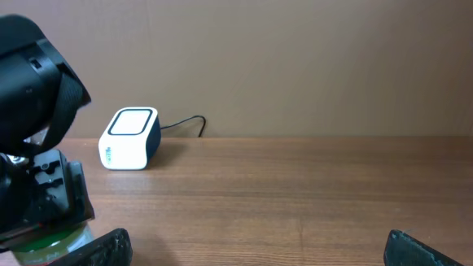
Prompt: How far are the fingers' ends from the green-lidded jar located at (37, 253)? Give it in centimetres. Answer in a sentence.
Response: From the end effector fingertips to the green-lidded jar located at (37, 253) it is 27.4 cm.

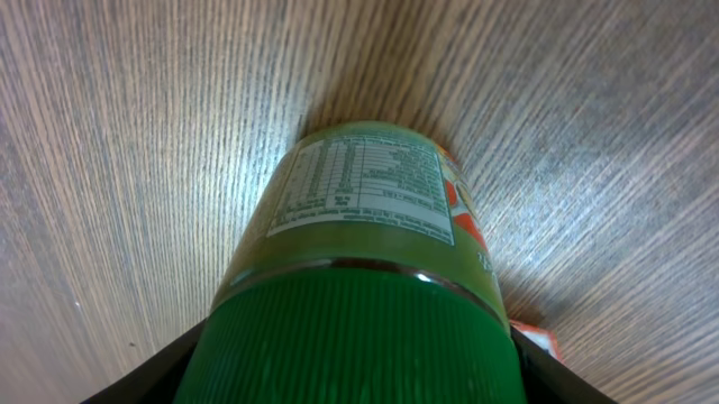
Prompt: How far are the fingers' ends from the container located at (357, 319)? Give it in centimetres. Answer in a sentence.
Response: From the end effector fingertips to the container located at (357, 319) it is 4.3 cm.

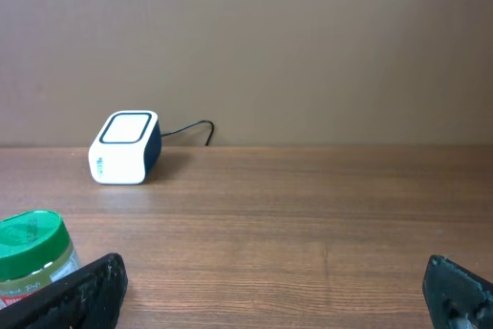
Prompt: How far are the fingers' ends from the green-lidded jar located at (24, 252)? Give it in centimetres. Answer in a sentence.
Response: From the end effector fingertips to the green-lidded jar located at (24, 252) it is 26.0 cm.

